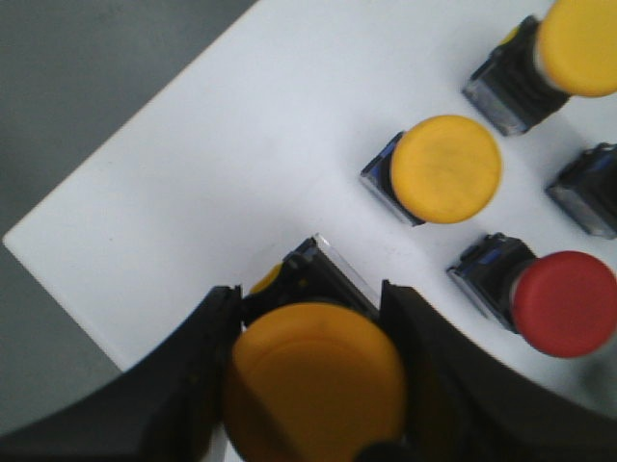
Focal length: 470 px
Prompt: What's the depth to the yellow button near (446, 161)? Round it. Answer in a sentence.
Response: The camera is separated from the yellow button near (446, 161) by 16 cm.

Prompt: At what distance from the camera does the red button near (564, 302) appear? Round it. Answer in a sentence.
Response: Judging by eye, the red button near (564, 302) is 17 cm from the camera.

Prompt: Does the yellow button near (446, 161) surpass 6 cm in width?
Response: No.

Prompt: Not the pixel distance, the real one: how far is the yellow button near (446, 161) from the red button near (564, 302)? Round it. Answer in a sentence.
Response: From the yellow button near (446, 161) to the red button near (564, 302) it is 6 cm.

